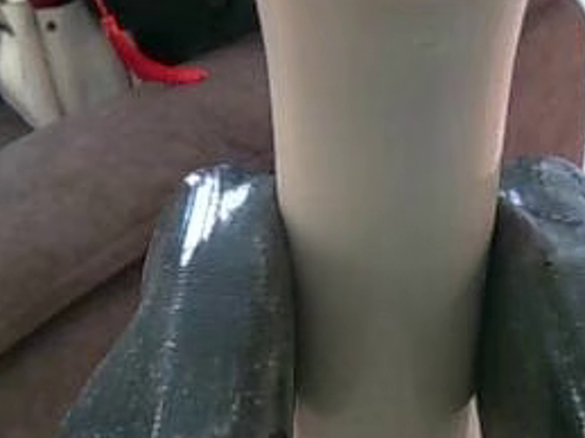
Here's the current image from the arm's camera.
Distance of the point at <91, 260> relative to the spot seen at <389, 80>? Give it in millimetres. Answer in JSON. Answer: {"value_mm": 648}
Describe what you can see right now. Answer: A smooth, pale beige object, rounded like a column, stands upright between my two dark, glossy gripper fingers. Behind it is a brown, soft-looking surface that resembles upholstery. At the upper left there is a curved red thing, along with something off-white and a dark area.
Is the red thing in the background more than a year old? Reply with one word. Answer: Unknown
How much distance separates the camera from the point at <452, 278>? Give it in millimetres. Answer in JSON. Answer: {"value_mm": 84}
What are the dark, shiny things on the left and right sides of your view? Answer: They are the two fingers of my gripper.
